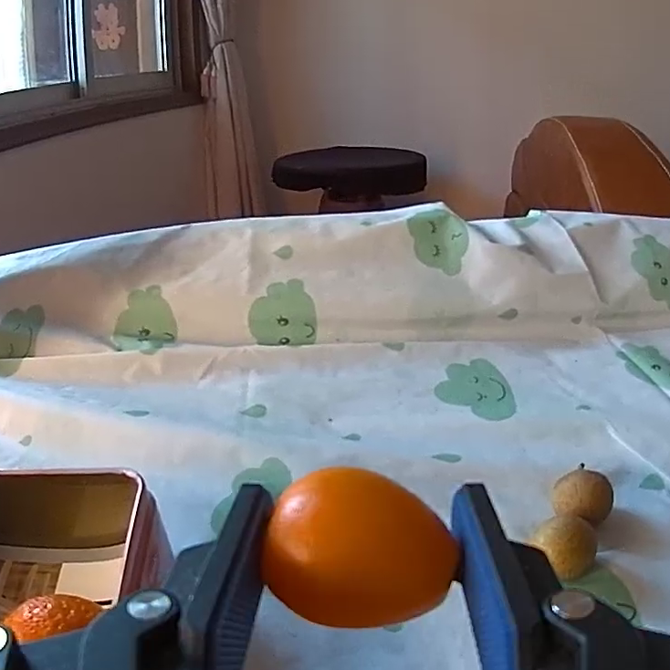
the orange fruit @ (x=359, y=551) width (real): 3.7 cm
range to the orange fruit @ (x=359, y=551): 9.8 cm
